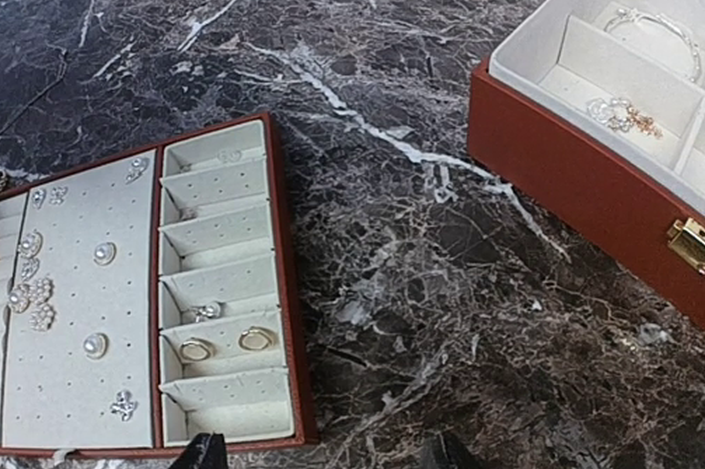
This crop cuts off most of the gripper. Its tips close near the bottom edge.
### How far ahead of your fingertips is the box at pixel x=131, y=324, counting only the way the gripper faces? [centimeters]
Approximately 9.0 cm.

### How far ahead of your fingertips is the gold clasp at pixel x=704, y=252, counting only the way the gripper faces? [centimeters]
Approximately 4.9 cm.

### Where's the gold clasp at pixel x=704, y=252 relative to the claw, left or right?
My answer: right.

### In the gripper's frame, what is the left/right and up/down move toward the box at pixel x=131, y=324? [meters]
Shift 0.083 m left and 0.039 m down.

